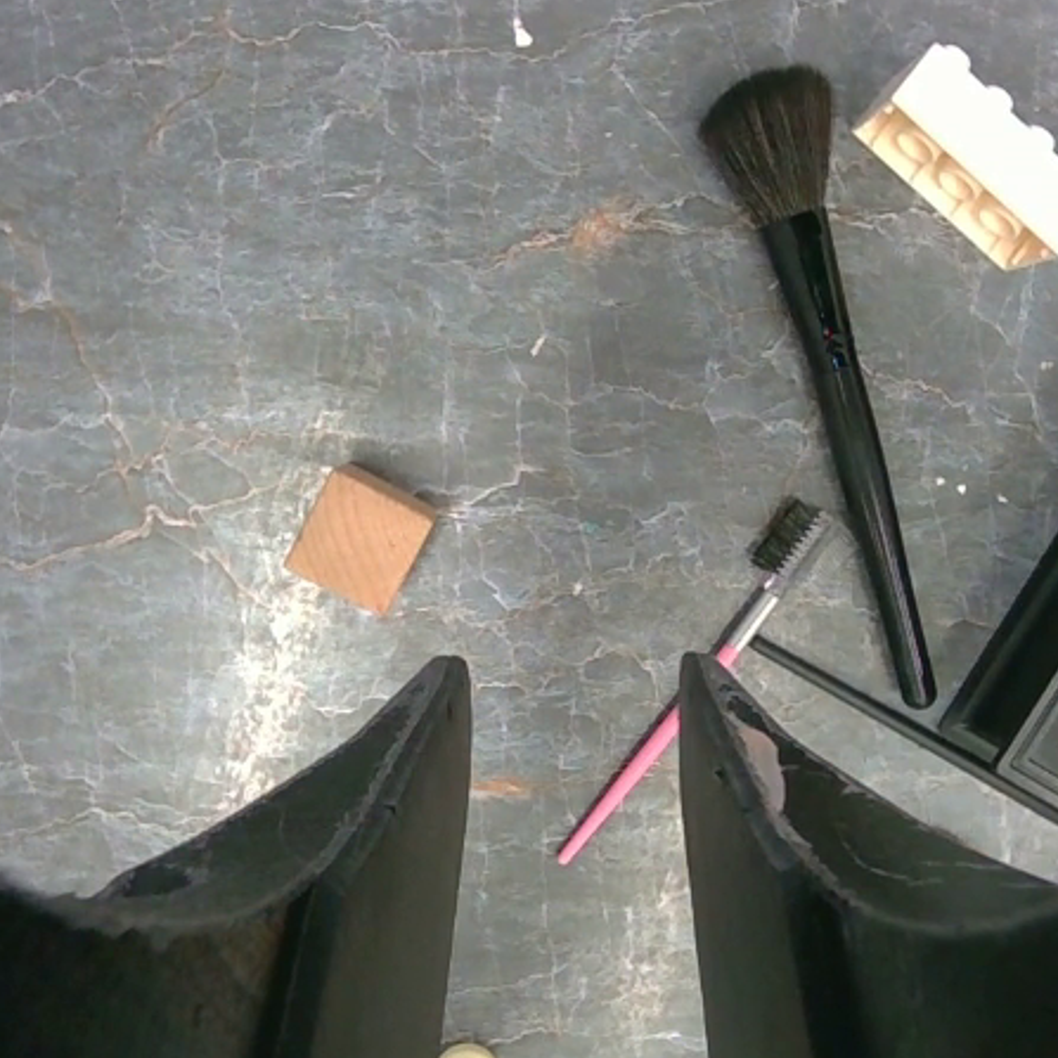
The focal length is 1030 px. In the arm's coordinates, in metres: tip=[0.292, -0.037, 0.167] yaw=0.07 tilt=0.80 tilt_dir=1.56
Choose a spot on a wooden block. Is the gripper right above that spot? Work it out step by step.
Wooden block: at (363, 538)
Where the gripper would land: (528, 567)
Gap right in the picture ≈ -0.044 m
Gap up in the picture ≈ 0.011 m
Picture right, in the arm's axes = (cos(yaw), sin(yaw)) = (cos(0.07), sin(0.07)) = (0.998, 0.070)
Picture up, in the arm's axes = (-sin(yaw), cos(yaw)) = (-0.070, 0.998)
Move = gap right × picture right + gap up × picture up = -0.044 × (0.998, 0.070) + 0.011 × (-0.070, 0.998) = (-0.045, 0.008) m
Goal = tip + move = (0.292, -0.037) + (-0.045, 0.008) = (0.247, -0.029) m
Distance to move = √((-0.045)² + 0.008²) = 0.046 m
Lined up (within 0.02 m)? 0.046 ≥ 0.02, so no
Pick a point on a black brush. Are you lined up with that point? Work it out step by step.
Black brush: at (843, 431)
Where the gripper would land: (528, 567)
Gap right in the picture ≈ 0.092 m
Gap up in the picture ≈ 0.040 m
Picture right, in the arm's axes = (cos(yaw), sin(yaw)) = (cos(0.07), sin(0.07)) = (0.998, 0.070)
Picture up, in the arm's axes = (-sin(yaw), cos(yaw)) = (-0.070, 0.998)
Move = gap right × picture right + gap up × picture up = 0.092 × (0.998, 0.070) + 0.040 × (-0.070, 0.998) = (0.089, 0.046) m
Goal = tip + move = (0.292, -0.037) + (0.089, 0.046) = (0.381, 0.009) m
Distance to move = √(0.089² + 0.046²) = 0.100 m
Lined up (within 0.02 m)? 0.100 ≥ 0.02, so no
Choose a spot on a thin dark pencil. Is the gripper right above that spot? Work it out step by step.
Thin dark pencil: at (855, 692)
Where the gripper would land: (528, 567)
Gap right in the picture ≈ 0.101 m
Gap up in the picture ≈ -0.041 m
Picture right, in the arm's axes = (cos(yaw), sin(yaw)) = (cos(0.07), sin(0.07)) = (0.998, 0.070)
Picture up, in the arm's axes = (-sin(yaw), cos(yaw)) = (-0.070, 0.998)
Move = gap right × picture right + gap up × picture up = 0.101 × (0.998, 0.070) + (-0.041) × (-0.070, 0.998) = (0.104, -0.034) m
Goal = tip + move = (0.292, -0.037) + (0.104, -0.034) = (0.396, -0.071) m
Distance to move = √(0.104² + (-0.034)²) = 0.109 m
Lined up (within 0.02 m)? 0.109 ≥ 0.02, so no
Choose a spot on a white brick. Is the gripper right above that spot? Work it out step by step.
White brick: at (978, 155)
Where the gripper would land: (528, 567)
Gap right in the picture ≈ 0.118 m
Gap up in the picture ≈ 0.112 m
Picture right, in the arm's axes = (cos(yaw), sin(yaw)) = (cos(0.07), sin(0.07)) = (0.998, 0.070)
Picture up, in the arm's axes = (-sin(yaw), cos(yaw)) = (-0.070, 0.998)
Move = gap right × picture right + gap up × picture up = 0.118 × (0.998, 0.070) + 0.112 × (-0.070, 0.998) = (0.110, 0.120) m
Goal = tip + move = (0.292, -0.037) + (0.110, 0.120) = (0.402, 0.083) m
Distance to move = √(0.110² + 0.120²) = 0.163 m
Lined up (within 0.02 m)? 0.163 ≥ 0.02, so no
